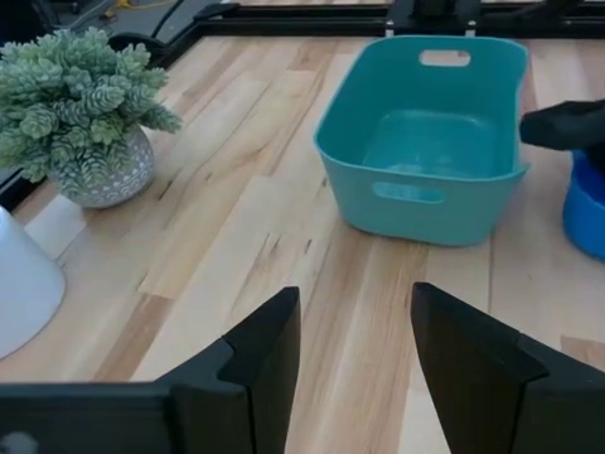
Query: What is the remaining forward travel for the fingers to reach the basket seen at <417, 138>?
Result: 12.5in more.
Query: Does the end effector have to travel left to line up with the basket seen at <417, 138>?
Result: No
